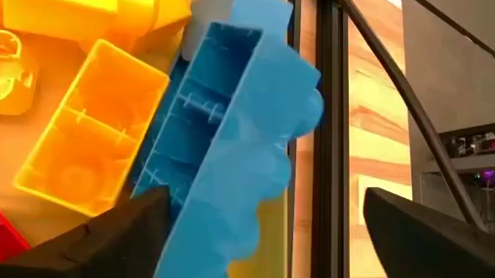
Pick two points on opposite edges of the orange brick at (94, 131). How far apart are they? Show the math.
Actual span ≈ 3.2 cm
Edge pixels: (56, 110), (134, 154)
Span in pixels = √((134 − 56)² + (154 − 110)²) = 90 px
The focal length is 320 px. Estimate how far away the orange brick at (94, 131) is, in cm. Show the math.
Distance = focal length × actual span / span in pixels = 320 × 3.2 / 90 = 11.4 cm
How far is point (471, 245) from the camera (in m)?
0.065
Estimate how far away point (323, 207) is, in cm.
24.1
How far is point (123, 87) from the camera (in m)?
0.138
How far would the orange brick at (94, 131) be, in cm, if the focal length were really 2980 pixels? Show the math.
Distance = focal length × actual span / span in pixels = 2980 × 3.2 / 90 = 106.0 cm
